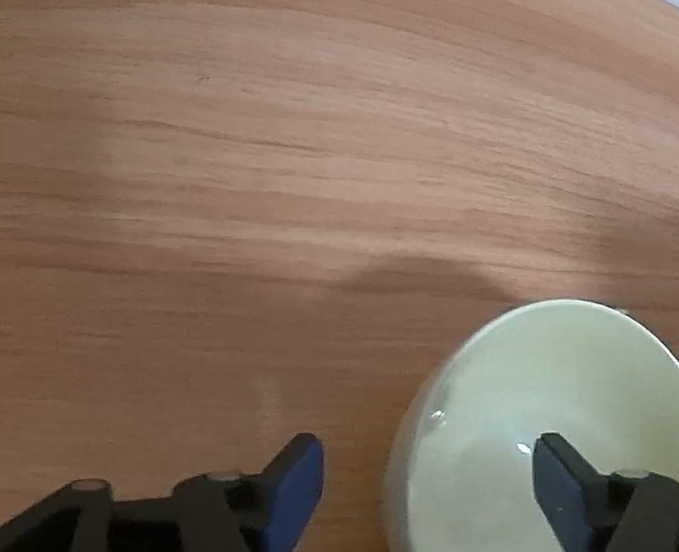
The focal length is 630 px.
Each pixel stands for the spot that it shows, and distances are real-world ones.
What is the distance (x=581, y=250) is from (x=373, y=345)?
0.12 m

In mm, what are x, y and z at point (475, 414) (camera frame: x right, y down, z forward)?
(46, 48, 211)

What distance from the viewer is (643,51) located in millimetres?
357

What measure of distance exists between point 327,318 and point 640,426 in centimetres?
12.1

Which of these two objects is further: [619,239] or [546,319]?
[619,239]

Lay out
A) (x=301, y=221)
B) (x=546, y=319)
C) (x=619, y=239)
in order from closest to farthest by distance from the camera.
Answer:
1. (x=546, y=319)
2. (x=301, y=221)
3. (x=619, y=239)

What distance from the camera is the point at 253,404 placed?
0.700 feet

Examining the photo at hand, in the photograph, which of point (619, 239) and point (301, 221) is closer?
point (301, 221)

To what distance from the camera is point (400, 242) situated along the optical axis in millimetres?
252

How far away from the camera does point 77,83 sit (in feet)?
0.75

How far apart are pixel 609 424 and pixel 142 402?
0.540 ft

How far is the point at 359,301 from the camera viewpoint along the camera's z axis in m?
0.24

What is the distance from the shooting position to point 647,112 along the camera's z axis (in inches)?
13.21

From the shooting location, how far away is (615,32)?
0.35 meters

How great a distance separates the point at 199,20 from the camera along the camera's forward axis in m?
0.26

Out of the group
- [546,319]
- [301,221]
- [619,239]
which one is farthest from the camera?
[619,239]

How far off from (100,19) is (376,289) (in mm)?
162

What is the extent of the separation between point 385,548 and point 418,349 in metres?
0.08

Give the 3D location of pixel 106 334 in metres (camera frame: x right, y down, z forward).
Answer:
(-0.079, 0.019, 0.204)

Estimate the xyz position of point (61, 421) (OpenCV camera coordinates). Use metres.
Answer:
(-0.092, 0.046, 0.190)

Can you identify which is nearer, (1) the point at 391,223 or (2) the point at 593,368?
(2) the point at 593,368

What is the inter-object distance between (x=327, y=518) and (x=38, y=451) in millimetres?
100

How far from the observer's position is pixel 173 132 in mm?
236
